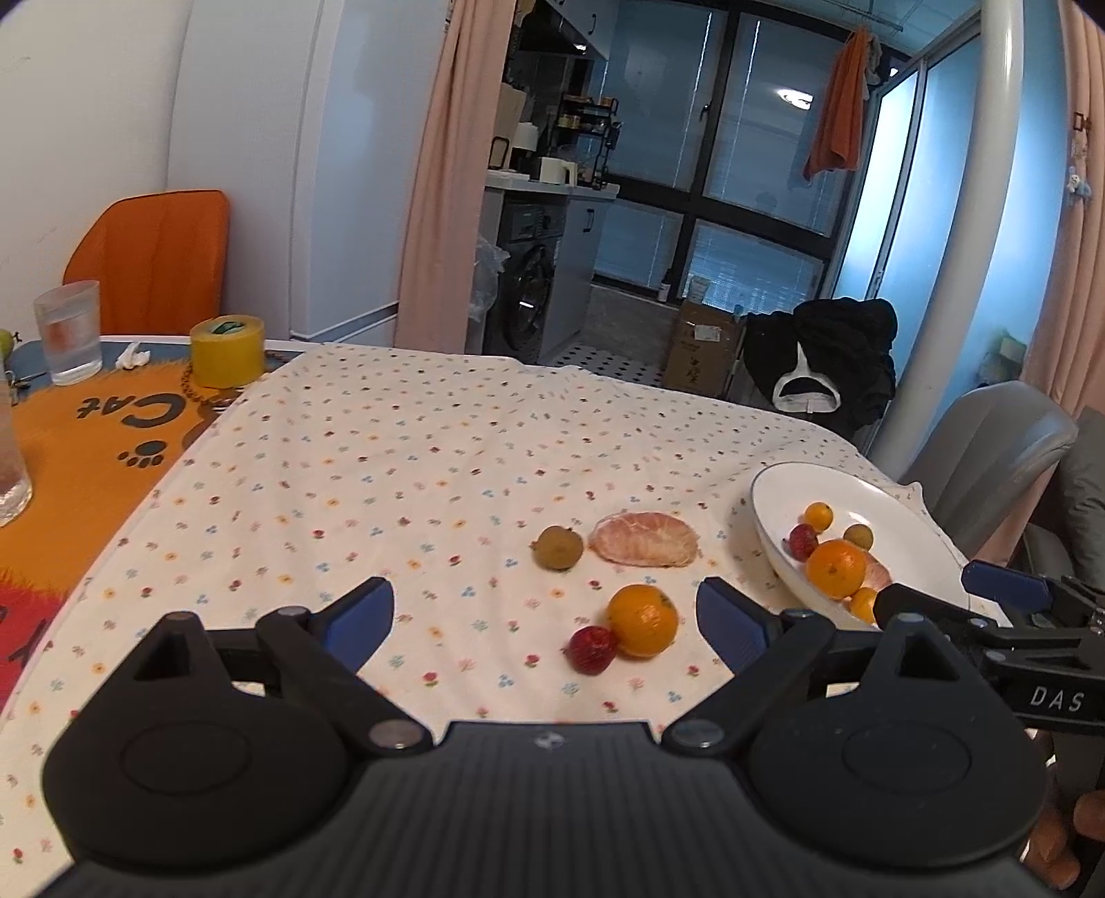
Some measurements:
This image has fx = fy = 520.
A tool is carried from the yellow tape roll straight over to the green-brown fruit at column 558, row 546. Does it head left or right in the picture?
Right
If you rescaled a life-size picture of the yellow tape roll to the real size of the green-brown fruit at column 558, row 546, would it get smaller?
Yes
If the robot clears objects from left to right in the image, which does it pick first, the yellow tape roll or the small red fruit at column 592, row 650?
The yellow tape roll
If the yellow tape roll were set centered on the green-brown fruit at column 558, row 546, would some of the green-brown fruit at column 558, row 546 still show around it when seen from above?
No
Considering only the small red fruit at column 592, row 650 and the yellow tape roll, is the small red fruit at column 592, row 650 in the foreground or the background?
The foreground
